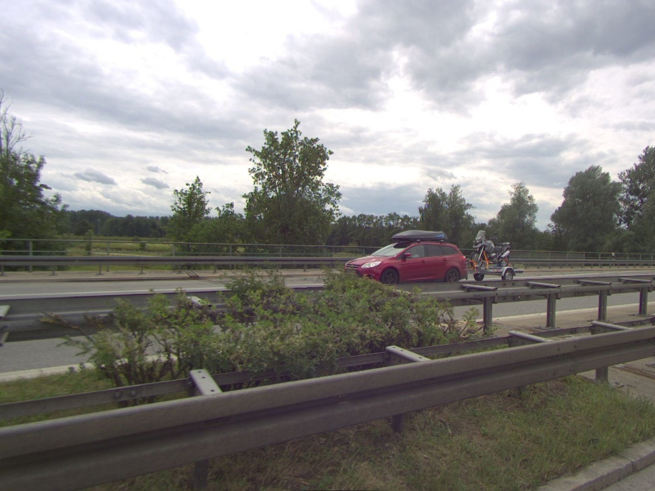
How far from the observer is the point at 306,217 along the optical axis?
36488 mm

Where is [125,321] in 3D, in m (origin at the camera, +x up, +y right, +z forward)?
(-0.49, -1.34, 2.73)

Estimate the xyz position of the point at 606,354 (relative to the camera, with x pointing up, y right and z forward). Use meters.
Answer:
(-0.93, 2.50, 3.49)

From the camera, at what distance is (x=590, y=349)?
11.5 feet

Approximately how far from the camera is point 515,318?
21.2 ft

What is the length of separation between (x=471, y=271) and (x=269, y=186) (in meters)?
24.6

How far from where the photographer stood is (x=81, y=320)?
113 inches

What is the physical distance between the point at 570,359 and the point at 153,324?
327 centimetres

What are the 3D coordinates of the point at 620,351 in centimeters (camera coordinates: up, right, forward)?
(-94, 270, 360)

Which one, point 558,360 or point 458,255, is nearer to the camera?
point 558,360

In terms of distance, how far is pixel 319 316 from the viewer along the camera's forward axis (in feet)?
10.1

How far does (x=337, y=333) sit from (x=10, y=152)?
36055 millimetres

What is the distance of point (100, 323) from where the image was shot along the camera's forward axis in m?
2.95

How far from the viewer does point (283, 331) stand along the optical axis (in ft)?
8.83

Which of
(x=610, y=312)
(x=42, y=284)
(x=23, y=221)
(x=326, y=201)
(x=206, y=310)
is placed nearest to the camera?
(x=206, y=310)

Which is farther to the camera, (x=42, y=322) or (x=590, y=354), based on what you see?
(x=590, y=354)

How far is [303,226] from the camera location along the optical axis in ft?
122

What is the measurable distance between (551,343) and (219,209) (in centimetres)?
3417

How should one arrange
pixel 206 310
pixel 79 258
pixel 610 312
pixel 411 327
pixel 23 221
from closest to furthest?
pixel 206 310, pixel 411 327, pixel 610 312, pixel 79 258, pixel 23 221

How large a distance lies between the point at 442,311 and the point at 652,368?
10.00 feet

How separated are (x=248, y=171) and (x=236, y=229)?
16.4 ft

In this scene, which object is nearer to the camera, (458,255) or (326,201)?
(458,255)

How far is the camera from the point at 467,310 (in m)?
3.65
